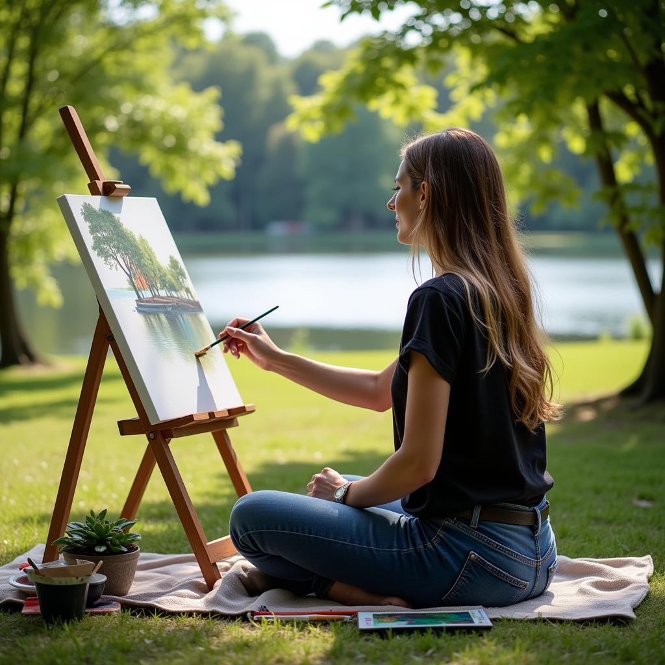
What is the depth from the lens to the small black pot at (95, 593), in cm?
328.1
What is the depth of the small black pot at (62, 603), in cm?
310.7
